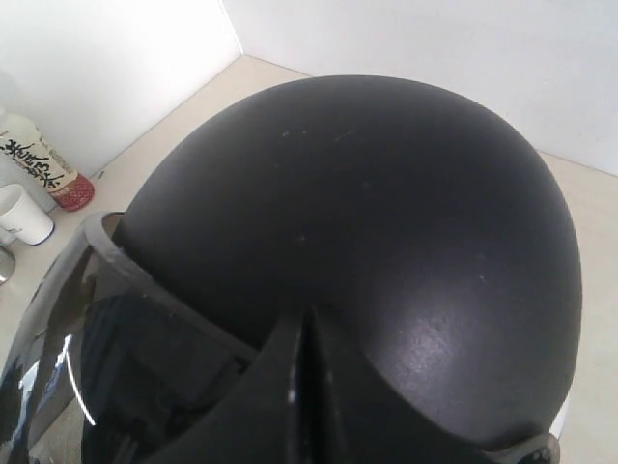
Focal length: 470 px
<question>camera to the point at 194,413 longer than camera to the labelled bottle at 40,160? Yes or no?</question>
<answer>No.</answer>
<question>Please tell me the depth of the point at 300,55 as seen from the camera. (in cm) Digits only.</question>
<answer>89.7</answer>
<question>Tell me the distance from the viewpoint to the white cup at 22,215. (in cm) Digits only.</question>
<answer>80.1</answer>
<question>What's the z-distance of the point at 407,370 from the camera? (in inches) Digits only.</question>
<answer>5.1</answer>
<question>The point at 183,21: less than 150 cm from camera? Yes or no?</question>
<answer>Yes.</answer>
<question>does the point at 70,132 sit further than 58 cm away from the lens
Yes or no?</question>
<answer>Yes.</answer>
